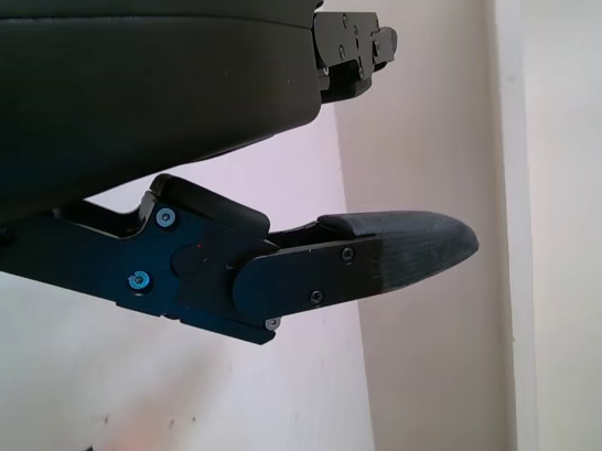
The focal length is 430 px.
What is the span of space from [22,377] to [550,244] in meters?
0.518

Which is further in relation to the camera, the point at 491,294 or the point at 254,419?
the point at 491,294

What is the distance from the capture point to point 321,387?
0.456 m

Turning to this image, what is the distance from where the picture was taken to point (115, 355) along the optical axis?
0.203 meters

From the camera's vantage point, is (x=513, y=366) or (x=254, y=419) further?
(x=513, y=366)

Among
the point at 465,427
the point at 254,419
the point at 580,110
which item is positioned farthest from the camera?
the point at 465,427

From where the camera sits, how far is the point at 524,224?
1.449 feet

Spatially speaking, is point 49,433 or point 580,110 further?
point 580,110

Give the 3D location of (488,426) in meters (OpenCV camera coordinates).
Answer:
(0.256, 0.273, 0.602)

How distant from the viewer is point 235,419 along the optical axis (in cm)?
30.3

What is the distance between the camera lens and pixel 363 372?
1.987 ft

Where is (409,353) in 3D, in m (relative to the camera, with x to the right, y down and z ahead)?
(0.144, 0.170, 0.585)

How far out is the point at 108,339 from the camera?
200 mm

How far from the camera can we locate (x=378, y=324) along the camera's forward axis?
22.81 inches

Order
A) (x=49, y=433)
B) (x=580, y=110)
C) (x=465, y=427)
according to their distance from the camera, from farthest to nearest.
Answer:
(x=465, y=427), (x=580, y=110), (x=49, y=433)

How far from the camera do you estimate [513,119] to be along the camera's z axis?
0.400m

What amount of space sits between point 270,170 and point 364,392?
39.7 centimetres

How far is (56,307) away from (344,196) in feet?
1.259

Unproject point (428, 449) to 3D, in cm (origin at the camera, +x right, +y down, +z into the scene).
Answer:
(18.6, 32.7, 64.5)

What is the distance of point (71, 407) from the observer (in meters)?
0.181

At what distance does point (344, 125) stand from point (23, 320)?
0.391 metres

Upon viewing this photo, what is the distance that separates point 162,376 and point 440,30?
39.9 centimetres

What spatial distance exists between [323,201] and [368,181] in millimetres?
77
